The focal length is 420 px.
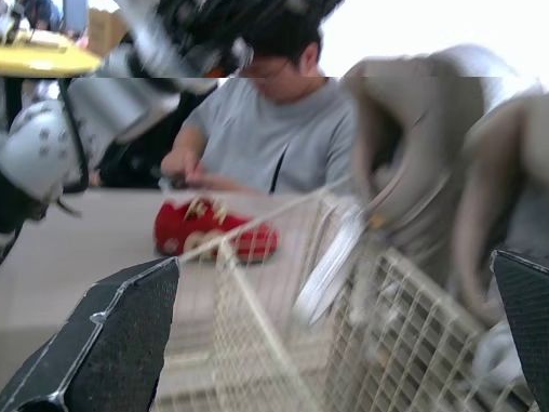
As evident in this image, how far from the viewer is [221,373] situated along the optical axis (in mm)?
352

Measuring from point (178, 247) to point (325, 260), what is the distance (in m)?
0.336

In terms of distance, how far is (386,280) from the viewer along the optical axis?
0.796 ft

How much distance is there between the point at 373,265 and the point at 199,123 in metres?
0.859

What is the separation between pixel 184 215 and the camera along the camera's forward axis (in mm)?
539

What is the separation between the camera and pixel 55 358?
6.0cm

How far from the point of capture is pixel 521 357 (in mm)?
85

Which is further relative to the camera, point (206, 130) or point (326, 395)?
point (206, 130)

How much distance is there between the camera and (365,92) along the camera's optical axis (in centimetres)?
25.5

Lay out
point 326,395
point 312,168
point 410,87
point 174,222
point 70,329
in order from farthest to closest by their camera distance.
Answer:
point 312,168
point 174,222
point 326,395
point 410,87
point 70,329

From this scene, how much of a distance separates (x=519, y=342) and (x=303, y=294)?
0.140 meters

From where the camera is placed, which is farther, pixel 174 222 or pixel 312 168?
pixel 312 168

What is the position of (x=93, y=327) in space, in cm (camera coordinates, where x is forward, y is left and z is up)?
(6.5, 2.7, -1.8)

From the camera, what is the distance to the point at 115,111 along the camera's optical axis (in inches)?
11.99

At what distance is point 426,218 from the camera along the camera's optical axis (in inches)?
9.12

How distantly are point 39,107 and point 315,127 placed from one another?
698mm

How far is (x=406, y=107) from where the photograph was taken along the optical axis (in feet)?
0.755

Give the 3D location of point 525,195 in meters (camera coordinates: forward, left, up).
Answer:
(0.181, -0.110, 0.005)

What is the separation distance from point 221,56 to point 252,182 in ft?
2.175

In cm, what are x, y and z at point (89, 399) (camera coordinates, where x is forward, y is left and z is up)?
(6.0, 2.6, -2.7)

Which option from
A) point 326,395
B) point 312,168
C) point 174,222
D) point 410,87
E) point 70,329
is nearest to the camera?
point 70,329

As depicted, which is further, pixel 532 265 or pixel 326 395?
pixel 326 395

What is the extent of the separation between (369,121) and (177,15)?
14.6 centimetres
